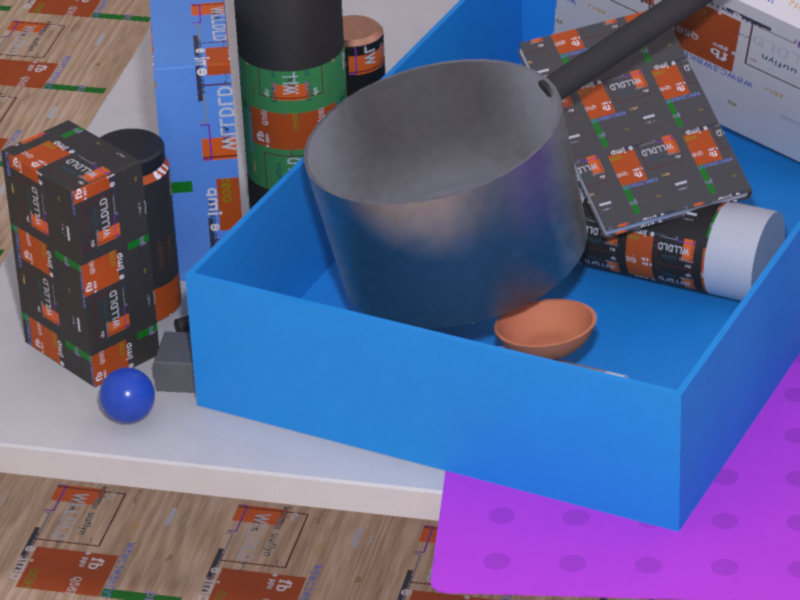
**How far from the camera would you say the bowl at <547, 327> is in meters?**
From where the picture was taken, the bowl at <547, 327> is about 2.33 m away.

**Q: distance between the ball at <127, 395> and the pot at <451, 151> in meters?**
The straight-line distance between the ball at <127, 395> and the pot at <451, 151> is 0.33 m.

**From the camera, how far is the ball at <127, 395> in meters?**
The distance from the camera to the ball at <127, 395> is 2.32 m.

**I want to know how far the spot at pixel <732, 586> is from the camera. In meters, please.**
Relative to the camera, the spot at pixel <732, 586> sits at a depth of 2.15 m.

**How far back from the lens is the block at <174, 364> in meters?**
Relative to the camera, the block at <174, 364> sits at a depth of 2.36 m.

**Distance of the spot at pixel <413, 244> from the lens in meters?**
The spot at pixel <413, 244> sits 2.25 m from the camera.

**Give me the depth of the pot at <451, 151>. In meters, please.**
The pot at <451, 151> appears at a camera distance of 2.43 m.

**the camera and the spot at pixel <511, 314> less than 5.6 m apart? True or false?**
true

